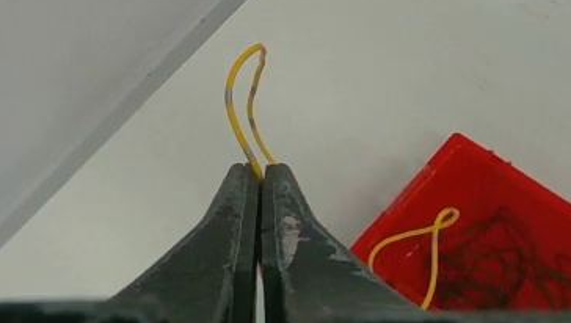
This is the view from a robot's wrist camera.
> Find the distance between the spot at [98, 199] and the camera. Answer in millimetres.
The depth is 596 mm.
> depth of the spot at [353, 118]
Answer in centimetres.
About 59.0 cm.
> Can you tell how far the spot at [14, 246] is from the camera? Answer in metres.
It's roughly 0.587 m from the lens.
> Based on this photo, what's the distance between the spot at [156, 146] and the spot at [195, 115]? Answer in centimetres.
Approximately 4.6 cm.
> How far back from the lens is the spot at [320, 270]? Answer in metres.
Depth: 0.090 m.
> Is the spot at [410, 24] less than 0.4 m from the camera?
no
